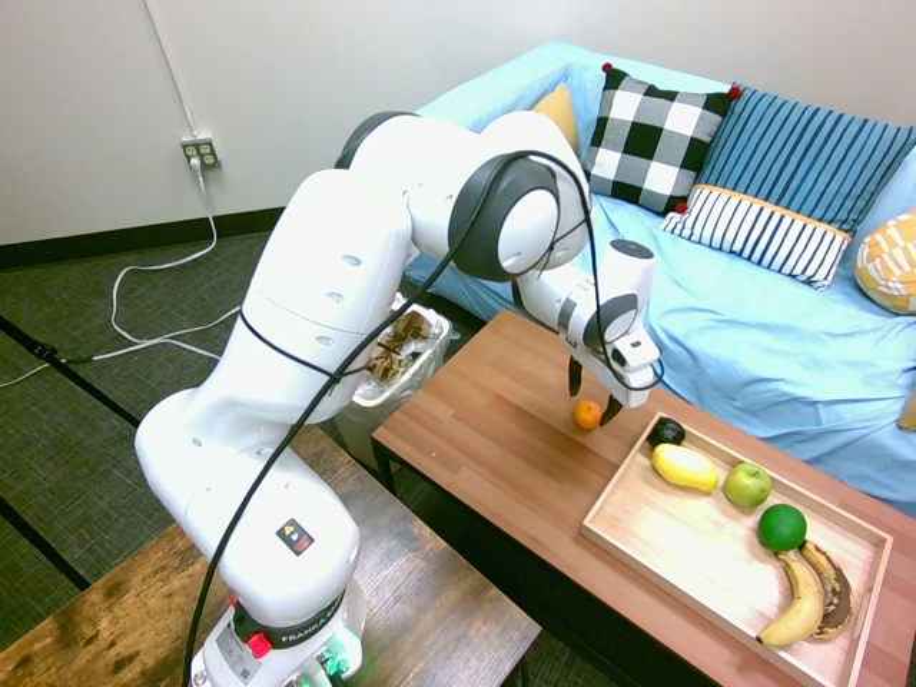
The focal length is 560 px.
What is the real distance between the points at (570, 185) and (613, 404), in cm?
51.4
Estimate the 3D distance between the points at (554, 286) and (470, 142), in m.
0.392
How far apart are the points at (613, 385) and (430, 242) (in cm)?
56.3
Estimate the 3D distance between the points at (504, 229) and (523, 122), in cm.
15.8
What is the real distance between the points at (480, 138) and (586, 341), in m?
0.407
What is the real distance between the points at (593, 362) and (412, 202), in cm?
59.4
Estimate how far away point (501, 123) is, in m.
0.541
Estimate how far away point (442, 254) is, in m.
0.477
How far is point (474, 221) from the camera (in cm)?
42.8
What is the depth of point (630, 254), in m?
0.810
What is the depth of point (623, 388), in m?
0.916
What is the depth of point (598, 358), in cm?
95.8
